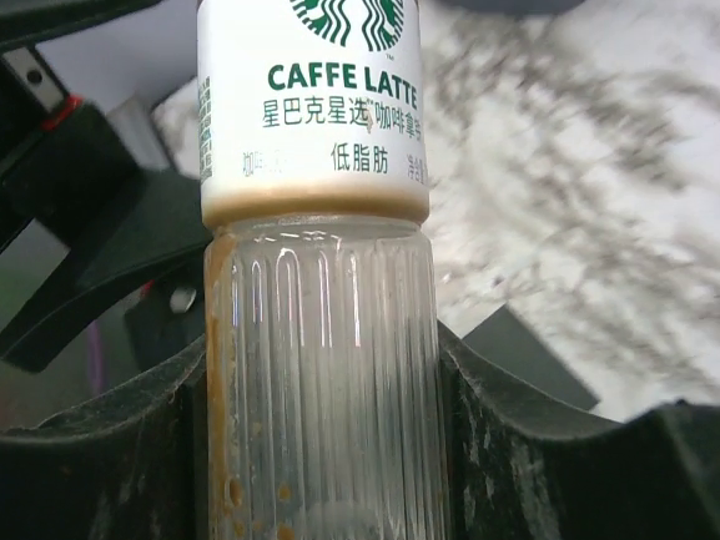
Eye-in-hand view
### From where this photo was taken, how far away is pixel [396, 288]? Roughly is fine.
It's roughly 4 inches from the lens.

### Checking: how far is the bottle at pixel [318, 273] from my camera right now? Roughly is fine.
Close to 3 inches.

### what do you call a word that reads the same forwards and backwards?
it's called a palindrome, like 'level'.

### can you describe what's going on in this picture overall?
a clear ribbed bottle with a white caffe latte label is held upright between dark gripper fingers, and it looks mostly empty with brown drips inside. behind it is a blurry white and grey marbled surface with a dark flat piece on it. some black mechanical-looking parts show on the left.

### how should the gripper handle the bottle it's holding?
keep a gentle, steady grip on the ribbed sides and hold it upright so any leftover drink doesn't spill.

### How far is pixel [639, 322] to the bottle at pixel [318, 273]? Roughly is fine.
The distance is about 15 inches.

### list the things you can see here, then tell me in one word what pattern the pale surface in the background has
marbled

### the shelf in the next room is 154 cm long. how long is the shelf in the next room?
154 cm

